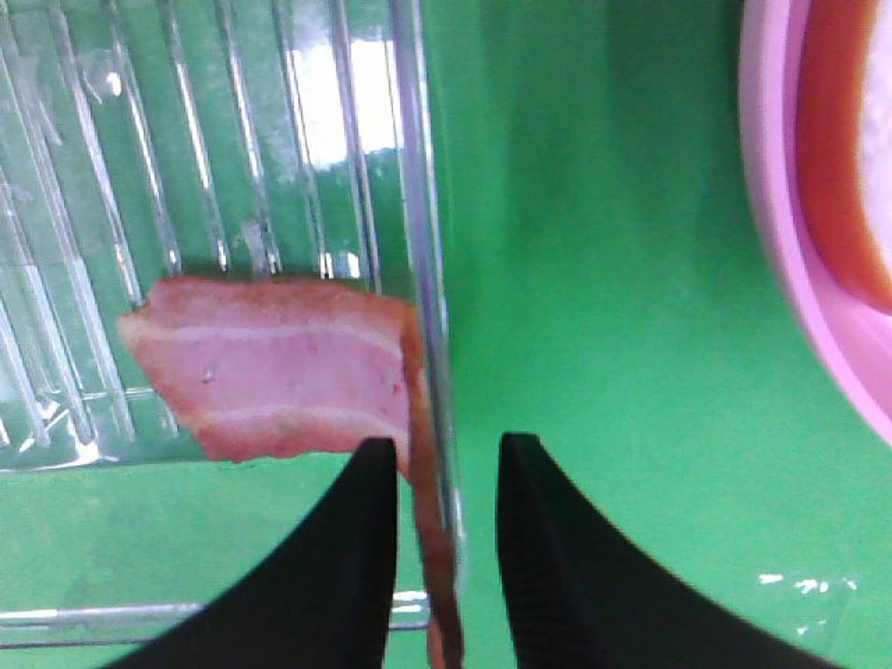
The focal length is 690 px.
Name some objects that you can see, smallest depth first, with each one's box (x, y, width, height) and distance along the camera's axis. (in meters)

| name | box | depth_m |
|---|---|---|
| pink bowl | [739, 0, 153, 443] | 0.143 |
| clear plastic tray | [0, 0, 461, 645] | 0.145 |
| bacon slice | [118, 276, 345, 393] | 0.161 |

